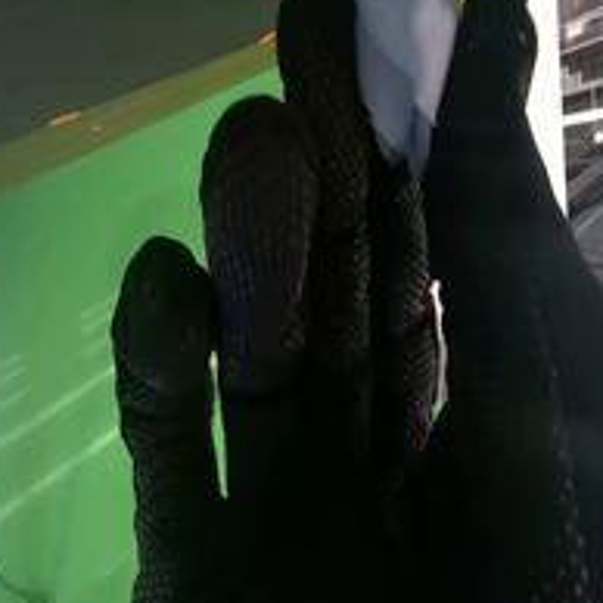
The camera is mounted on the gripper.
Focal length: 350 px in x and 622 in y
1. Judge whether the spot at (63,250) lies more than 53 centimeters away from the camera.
Yes
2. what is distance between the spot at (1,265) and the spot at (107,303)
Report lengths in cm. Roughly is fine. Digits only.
26
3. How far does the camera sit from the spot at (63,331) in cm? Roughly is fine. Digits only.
105
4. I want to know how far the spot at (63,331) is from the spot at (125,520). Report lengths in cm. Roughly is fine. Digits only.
40
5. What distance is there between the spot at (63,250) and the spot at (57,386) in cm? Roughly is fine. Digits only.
23
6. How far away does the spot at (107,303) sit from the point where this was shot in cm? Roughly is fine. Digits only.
110
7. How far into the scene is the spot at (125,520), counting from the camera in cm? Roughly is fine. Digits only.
117
